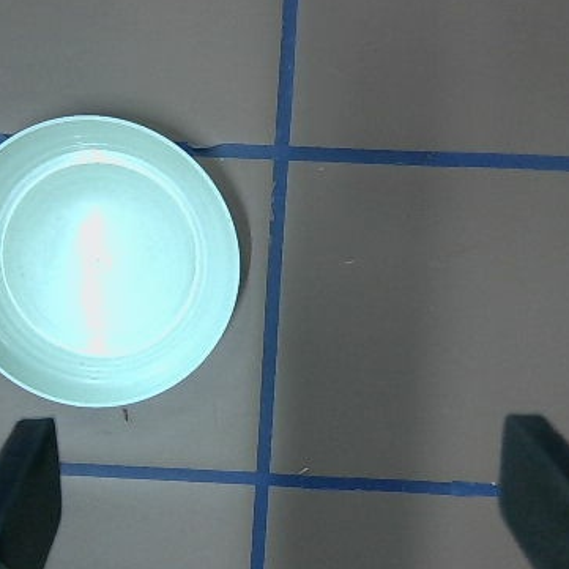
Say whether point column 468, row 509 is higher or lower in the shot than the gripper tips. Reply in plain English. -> Point column 468, row 509 is lower in the shot.
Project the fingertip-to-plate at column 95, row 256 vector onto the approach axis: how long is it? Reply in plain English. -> Roughly 35.1 centimeters ahead of the tips.
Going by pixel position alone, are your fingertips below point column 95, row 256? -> Yes.
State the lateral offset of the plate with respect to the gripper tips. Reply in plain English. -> 11.0 centimeters to the left to line up with the plate.
